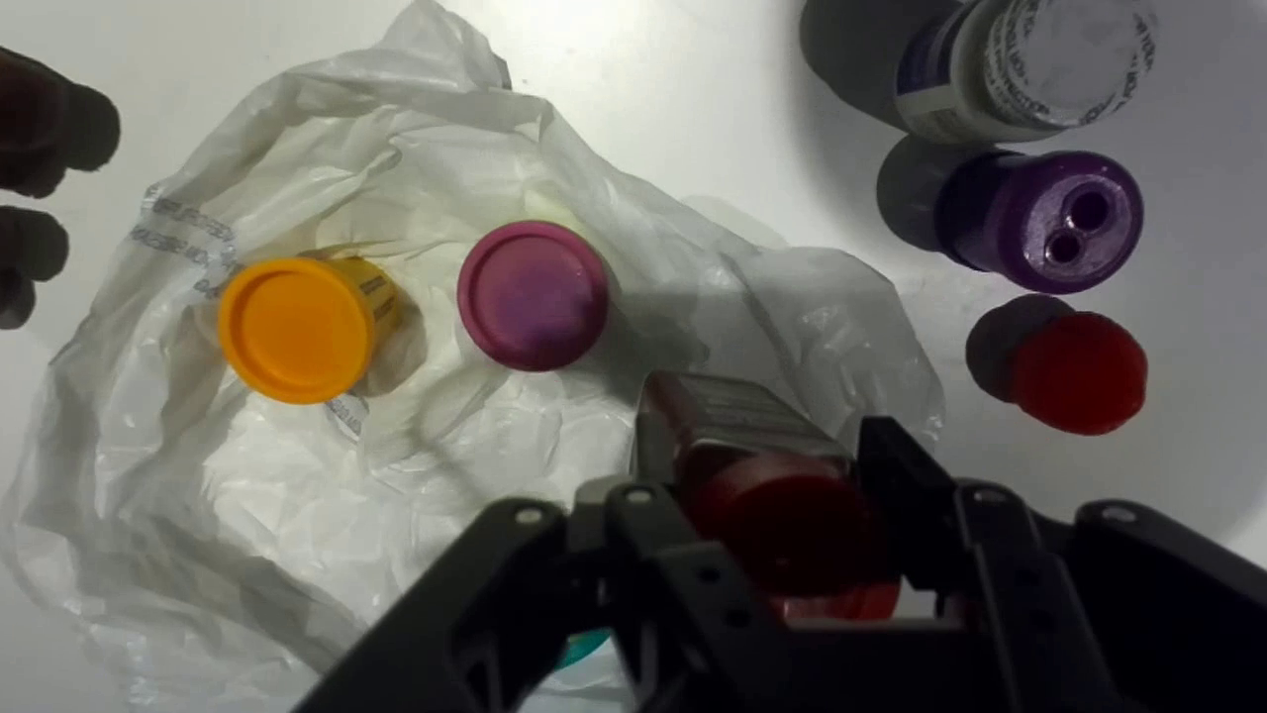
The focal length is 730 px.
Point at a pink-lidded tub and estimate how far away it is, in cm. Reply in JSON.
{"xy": [534, 295], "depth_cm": 24.5}
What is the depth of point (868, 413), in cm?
26.0
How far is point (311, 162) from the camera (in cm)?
25.1
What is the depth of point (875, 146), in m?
0.279
